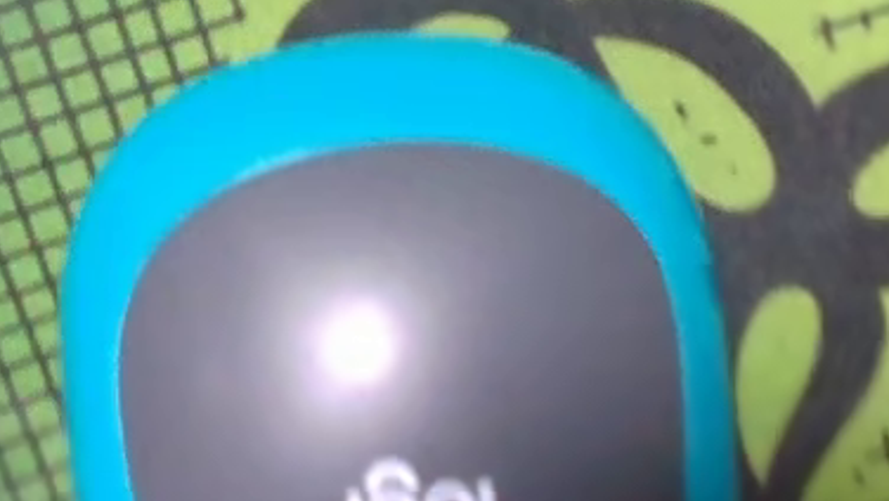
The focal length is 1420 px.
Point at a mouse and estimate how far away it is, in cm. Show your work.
Location: (393, 350)
Endpoints: (68, 434), (731, 405)
Size in pixels = √((731 - 68)² + (434 - 405)²) = 664 px
Actual size ≈ 5.3 cm
Distance from the camera = focal length × actual size / size in pixels = 1420 × 5.3 / 664 = 11.3 cm
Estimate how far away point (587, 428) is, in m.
0.107
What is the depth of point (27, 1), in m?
0.130
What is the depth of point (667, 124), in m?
0.135
